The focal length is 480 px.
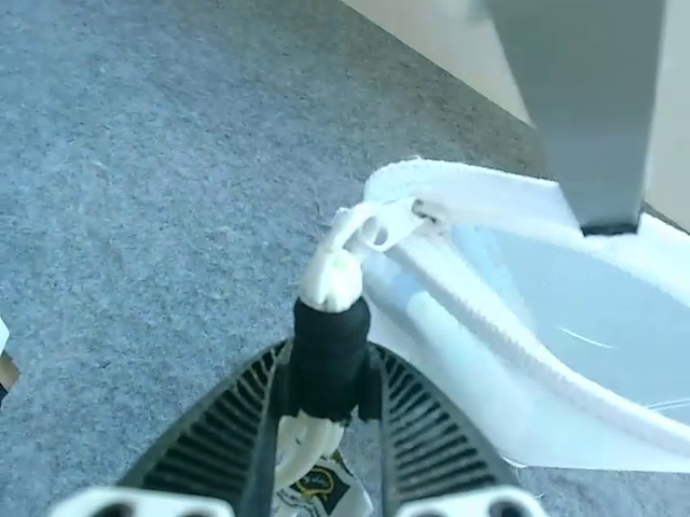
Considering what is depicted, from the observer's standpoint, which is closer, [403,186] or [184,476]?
[184,476]

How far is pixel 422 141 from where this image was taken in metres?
0.46

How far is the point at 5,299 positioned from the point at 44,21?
0.28m

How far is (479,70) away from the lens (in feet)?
1.80

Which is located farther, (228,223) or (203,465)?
(228,223)

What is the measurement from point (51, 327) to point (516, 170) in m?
0.40

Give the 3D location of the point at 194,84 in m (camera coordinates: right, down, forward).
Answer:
(-0.140, -0.149, 0.417)

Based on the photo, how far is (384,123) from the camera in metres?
0.46

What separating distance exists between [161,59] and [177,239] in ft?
0.65

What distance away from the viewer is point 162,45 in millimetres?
437

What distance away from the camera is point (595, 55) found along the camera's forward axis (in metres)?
0.08

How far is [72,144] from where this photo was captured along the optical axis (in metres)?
0.34

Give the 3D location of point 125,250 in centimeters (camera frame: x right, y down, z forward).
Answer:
(-14.6, -0.5, 30.7)

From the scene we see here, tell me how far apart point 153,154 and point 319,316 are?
30.8cm

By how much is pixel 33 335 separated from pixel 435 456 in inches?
10.21

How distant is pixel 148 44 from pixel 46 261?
0.786 feet

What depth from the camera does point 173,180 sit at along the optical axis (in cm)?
35.0

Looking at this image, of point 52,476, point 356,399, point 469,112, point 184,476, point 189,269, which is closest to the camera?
point 184,476

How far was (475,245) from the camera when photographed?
0.432 feet

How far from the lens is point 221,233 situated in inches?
13.17

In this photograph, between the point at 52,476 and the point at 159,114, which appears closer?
the point at 52,476

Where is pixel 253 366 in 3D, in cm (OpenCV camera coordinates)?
(-2.3, 2.4, 10.8)

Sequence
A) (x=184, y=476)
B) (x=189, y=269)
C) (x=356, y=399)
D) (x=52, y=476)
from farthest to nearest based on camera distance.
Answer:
(x=189, y=269) > (x=52, y=476) > (x=356, y=399) > (x=184, y=476)
